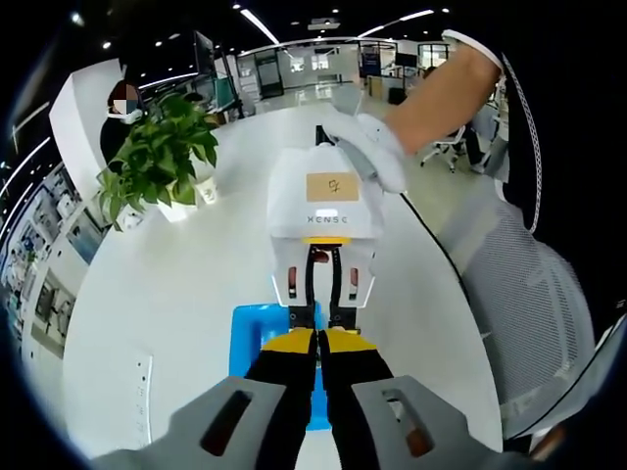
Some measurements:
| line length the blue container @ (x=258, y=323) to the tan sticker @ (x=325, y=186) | 0.266 metres. |
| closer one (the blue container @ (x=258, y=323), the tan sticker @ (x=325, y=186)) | The tan sticker. |
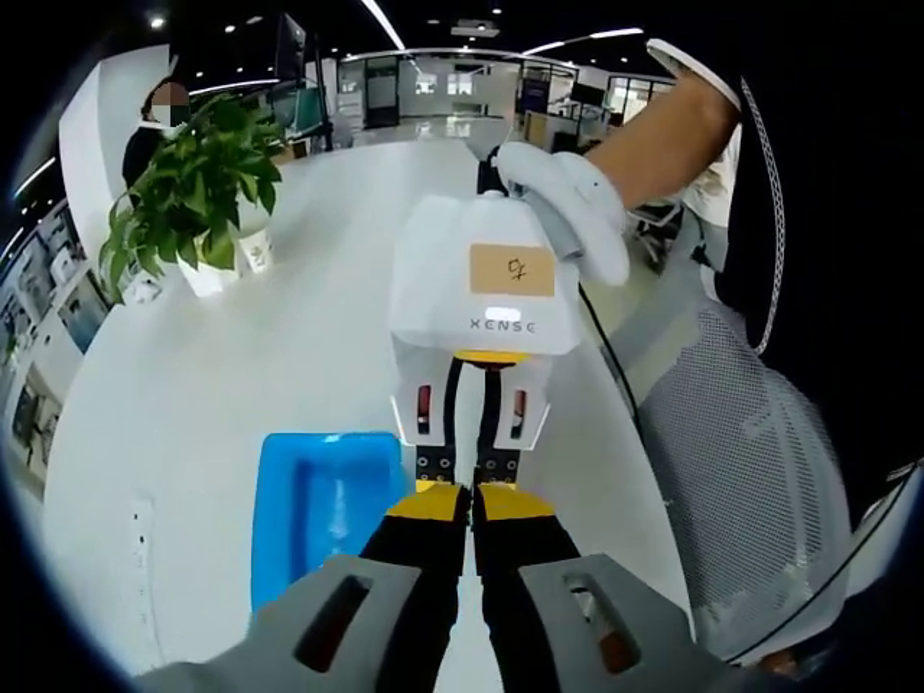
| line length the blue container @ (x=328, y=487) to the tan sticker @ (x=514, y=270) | 0.253 metres. |
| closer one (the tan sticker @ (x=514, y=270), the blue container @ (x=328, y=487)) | The tan sticker. |
